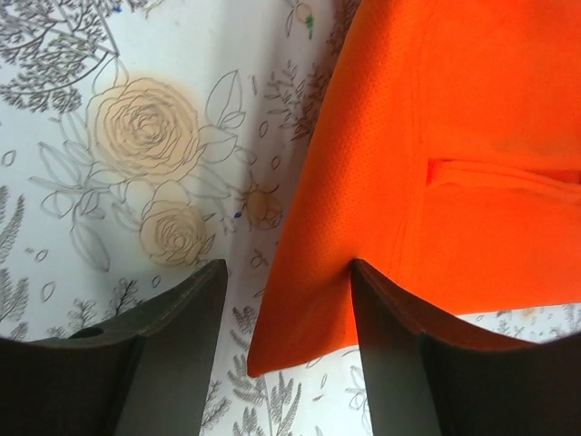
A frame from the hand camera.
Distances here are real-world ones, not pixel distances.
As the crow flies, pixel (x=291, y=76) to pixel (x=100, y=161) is 8.9 cm.
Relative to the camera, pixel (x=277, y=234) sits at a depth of 16.5 cm.
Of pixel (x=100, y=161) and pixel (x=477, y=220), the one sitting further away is pixel (x=477, y=220).
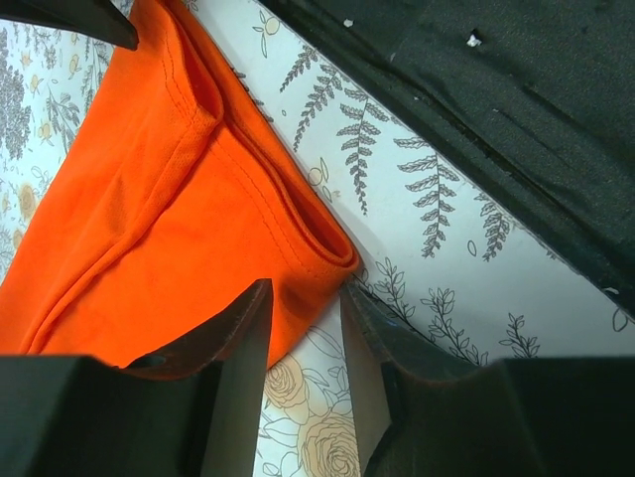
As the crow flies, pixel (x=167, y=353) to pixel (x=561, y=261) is 10.9 cm.
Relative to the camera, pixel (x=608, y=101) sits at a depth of 10.6 cm.
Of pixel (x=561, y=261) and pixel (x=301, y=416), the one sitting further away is pixel (x=301, y=416).
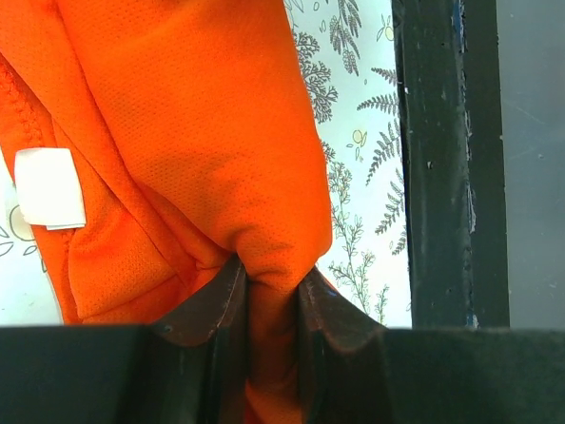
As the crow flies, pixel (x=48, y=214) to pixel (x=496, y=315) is 31.4 cm.
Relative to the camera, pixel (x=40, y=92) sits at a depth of 11.4 cm.
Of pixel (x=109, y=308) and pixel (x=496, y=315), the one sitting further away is pixel (x=496, y=315).
